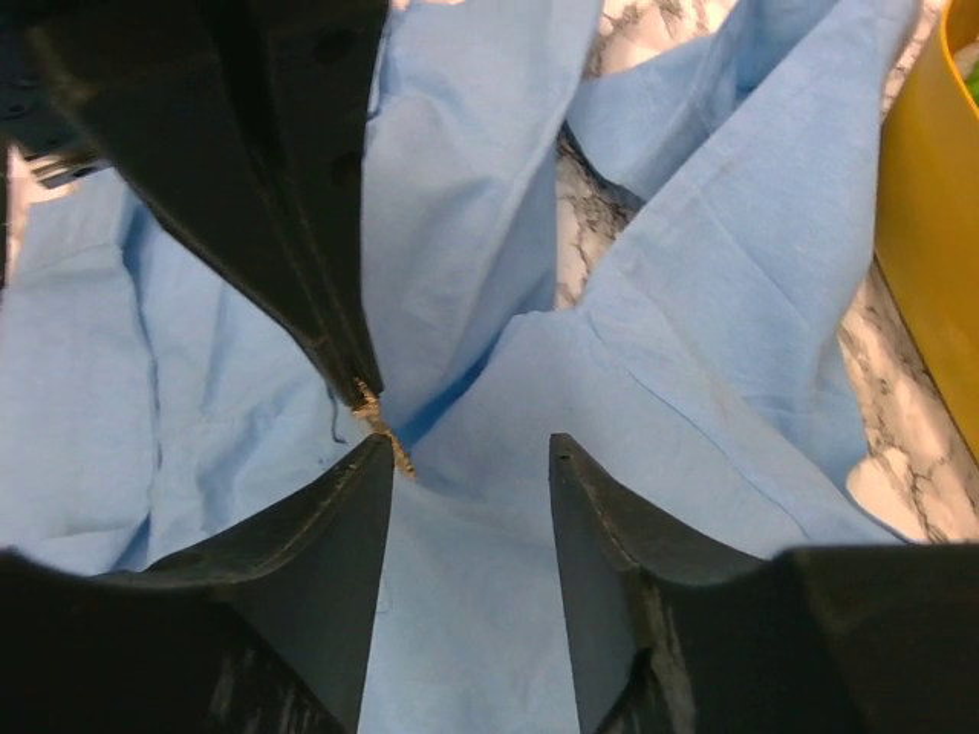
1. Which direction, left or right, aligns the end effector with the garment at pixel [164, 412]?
left
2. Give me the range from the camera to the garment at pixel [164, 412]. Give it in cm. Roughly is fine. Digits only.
35
